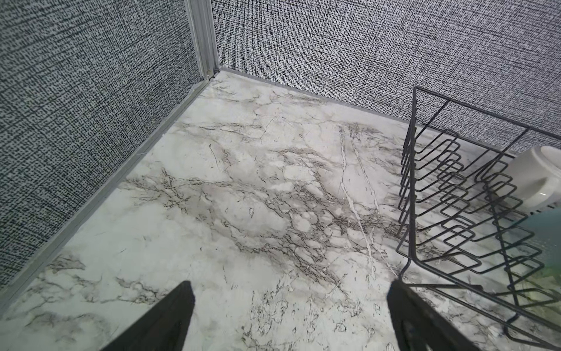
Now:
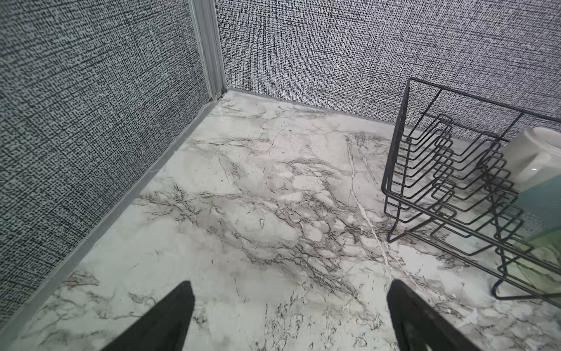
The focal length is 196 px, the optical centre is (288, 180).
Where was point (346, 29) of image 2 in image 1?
[346, 13]
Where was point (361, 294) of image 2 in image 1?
[344, 284]
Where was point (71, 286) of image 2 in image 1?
[56, 270]
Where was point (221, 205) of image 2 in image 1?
[211, 192]
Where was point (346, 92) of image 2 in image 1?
[343, 80]
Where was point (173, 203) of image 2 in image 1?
[162, 189]
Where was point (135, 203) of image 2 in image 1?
[122, 187]
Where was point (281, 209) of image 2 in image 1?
[271, 199]
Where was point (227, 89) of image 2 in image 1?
[219, 69]
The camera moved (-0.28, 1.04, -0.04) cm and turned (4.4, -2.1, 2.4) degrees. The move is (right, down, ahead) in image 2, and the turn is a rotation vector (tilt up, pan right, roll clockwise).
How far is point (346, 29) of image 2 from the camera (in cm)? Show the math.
Same point in image 1: (346, 13)
Lens distortion: small, but non-square pixels can throw off triangulation
Depth by eye ≈ 44.4 cm
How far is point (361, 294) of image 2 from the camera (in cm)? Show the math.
Same point in image 1: (344, 284)
Lens distortion: small, but non-square pixels can throw off triangulation
Depth by eye ≈ 25.7 cm
